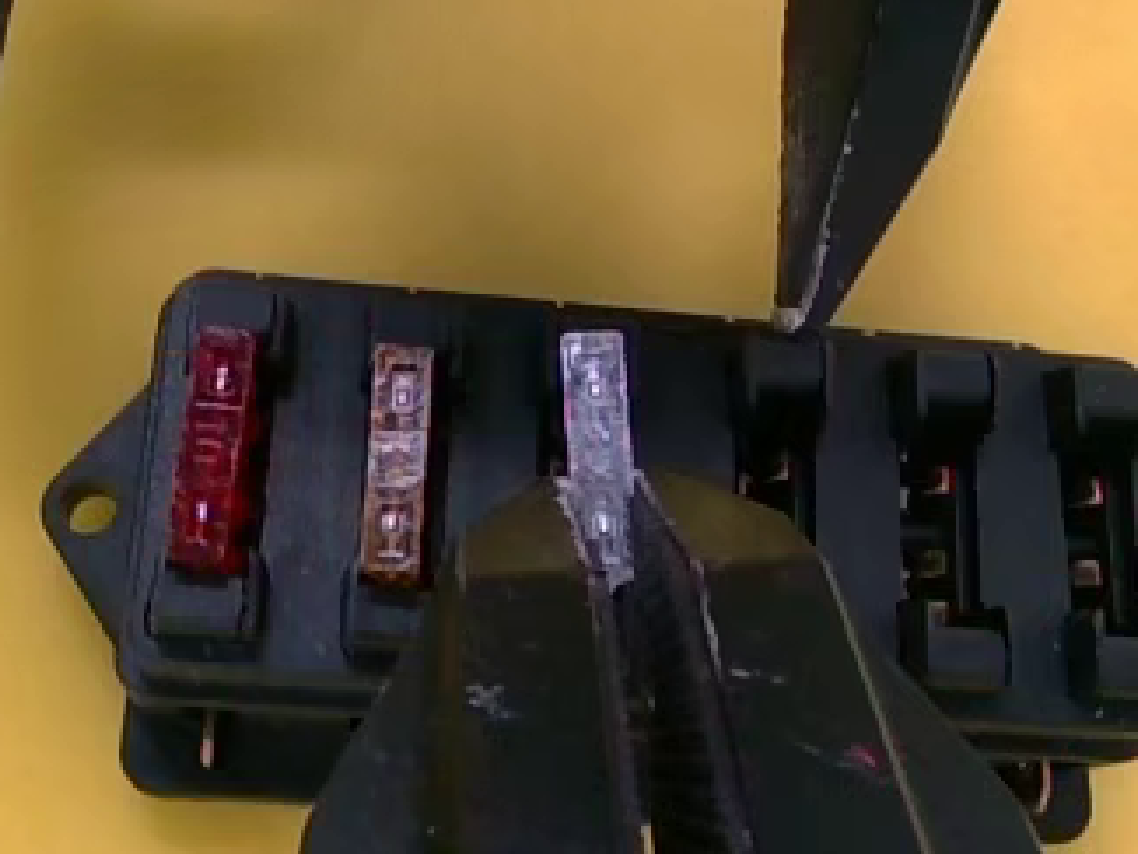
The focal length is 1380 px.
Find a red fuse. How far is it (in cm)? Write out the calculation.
Location: (218, 449)
Edges: (209, 575), (231, 331)
Apparent span = √((231 − 209)² + (575 − 331)²) = 245 px
Actual span ≈ 2.1 cm
Distance from the camera = focal length × actual span / apparent span = 1380 × 2.1 / 245 = 11.8 cm
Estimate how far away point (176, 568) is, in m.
0.115
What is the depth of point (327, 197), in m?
0.152
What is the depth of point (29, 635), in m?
0.134
